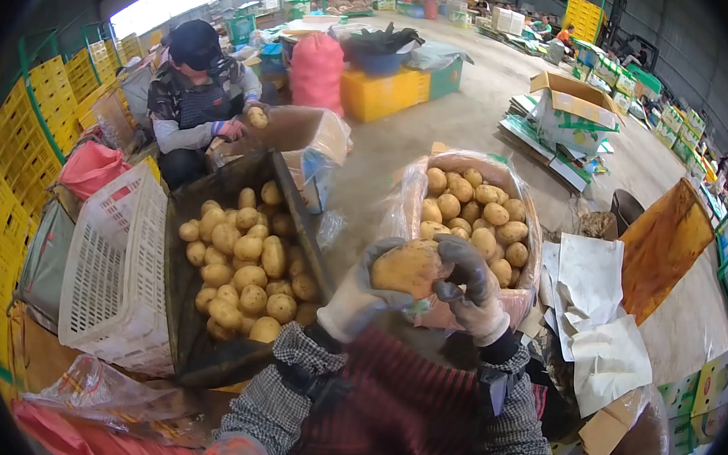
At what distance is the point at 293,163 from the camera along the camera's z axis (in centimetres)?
84.8

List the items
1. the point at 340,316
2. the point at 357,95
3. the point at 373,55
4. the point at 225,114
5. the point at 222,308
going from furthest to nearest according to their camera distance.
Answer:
the point at 357,95 → the point at 373,55 → the point at 225,114 → the point at 222,308 → the point at 340,316

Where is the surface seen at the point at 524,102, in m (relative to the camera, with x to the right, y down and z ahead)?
(1.155, -0.917, 1.494)

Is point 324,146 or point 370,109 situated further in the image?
point 370,109

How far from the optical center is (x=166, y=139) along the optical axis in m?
0.713

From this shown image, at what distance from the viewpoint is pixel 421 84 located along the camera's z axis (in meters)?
1.559

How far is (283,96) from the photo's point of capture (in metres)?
1.710

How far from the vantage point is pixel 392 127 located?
1533 millimetres

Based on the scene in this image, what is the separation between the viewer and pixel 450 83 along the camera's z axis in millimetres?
1799

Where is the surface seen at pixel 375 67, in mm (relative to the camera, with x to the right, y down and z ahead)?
(64, -933, 1333)

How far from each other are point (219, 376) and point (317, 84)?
133.3 cm

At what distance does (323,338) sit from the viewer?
325 millimetres

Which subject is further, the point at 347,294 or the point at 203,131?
the point at 203,131

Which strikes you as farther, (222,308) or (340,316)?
(222,308)

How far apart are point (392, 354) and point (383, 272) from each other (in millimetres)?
176

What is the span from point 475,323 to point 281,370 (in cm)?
25.8

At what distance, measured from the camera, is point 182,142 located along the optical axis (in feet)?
2.494

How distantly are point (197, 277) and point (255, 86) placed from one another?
84.3 cm

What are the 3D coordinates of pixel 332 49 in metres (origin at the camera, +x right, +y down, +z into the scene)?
(-0.173, -0.943, 1.161)

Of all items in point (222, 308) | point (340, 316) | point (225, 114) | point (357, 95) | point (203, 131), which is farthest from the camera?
point (357, 95)

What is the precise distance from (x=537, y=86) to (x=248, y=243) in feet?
5.404

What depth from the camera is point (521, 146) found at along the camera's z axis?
1379 mm

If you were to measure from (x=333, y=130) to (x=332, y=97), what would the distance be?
505 millimetres
